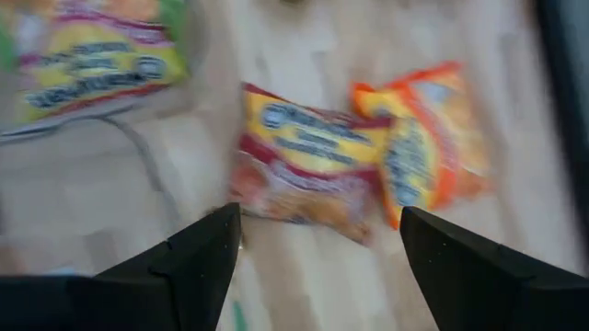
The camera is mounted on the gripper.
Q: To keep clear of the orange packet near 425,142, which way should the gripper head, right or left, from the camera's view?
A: Left
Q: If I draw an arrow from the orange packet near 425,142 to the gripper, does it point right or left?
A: Left
